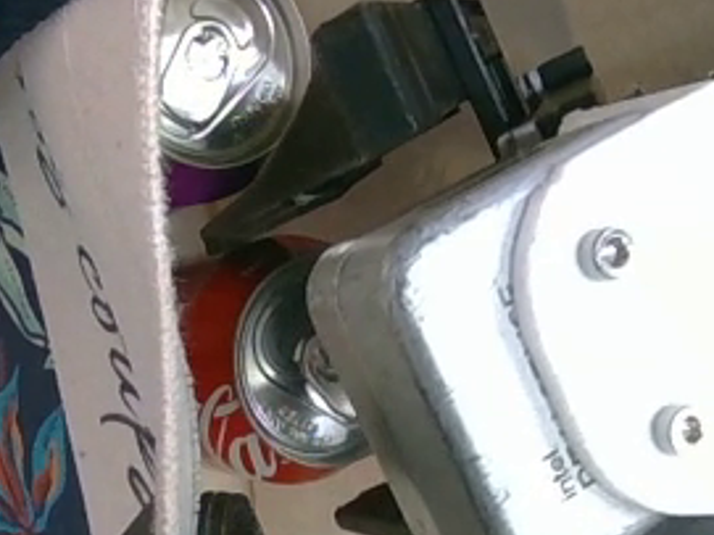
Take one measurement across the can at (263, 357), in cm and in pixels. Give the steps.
Real size: about 6.0 cm
Opposite edges: (238, 250), (292, 481)
Apparent size = sqrt((292 - 238)^2 + (481 - 250)^2) = 237 px
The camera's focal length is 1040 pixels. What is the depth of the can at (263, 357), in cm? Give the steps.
Depth = focal length * real size / apparent size = 1040 * 6.0 / 237 = 26.3 cm
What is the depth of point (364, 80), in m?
0.162
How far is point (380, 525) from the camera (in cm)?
25.7
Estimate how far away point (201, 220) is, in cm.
27.3
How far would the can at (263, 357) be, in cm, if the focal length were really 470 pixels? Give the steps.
Depth = focal length * real size / apparent size = 470 * 6.0 / 237 = 11.9 cm
